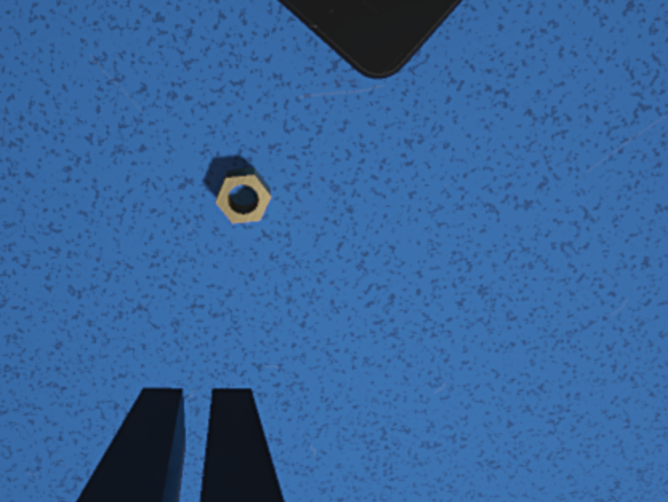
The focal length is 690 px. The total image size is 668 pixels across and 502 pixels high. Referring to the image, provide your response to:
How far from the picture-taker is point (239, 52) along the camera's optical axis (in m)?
0.21

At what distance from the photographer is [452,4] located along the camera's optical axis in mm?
207

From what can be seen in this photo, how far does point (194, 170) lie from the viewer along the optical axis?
9.03 inches

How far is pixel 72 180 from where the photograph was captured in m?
0.23

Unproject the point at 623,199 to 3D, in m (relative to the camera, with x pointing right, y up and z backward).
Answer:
(0.099, 0.017, -0.248)

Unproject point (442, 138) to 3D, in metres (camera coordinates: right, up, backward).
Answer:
(0.035, 0.037, -0.233)

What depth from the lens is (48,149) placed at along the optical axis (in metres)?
0.22

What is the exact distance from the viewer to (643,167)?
244 millimetres

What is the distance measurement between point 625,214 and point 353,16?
0.12 meters

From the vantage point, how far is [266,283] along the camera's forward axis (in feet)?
0.82

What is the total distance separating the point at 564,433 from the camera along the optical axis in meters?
0.29
